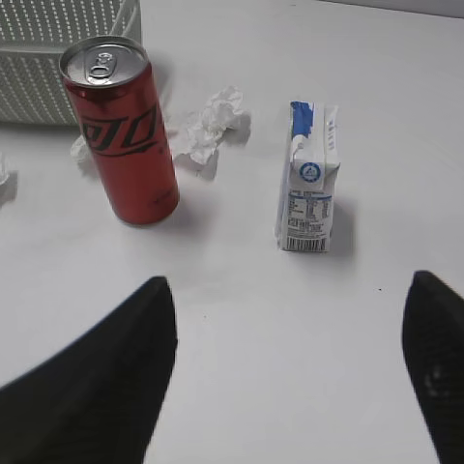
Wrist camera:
Operator: The can at pixel (x=105, y=70) sits on which side of the fingers, left or right?
Robot: Left.
Operator: The can at pixel (x=105, y=70) — how far ahead of the fingertips along the approach axis (centimeters)?
Robot: Approx. 21.0 centimetres.
Operator: Which way, up or down in the wrist camera picture, should the jaws move so they point straight at the can at pixel (x=105, y=70)?
Robot: Up.
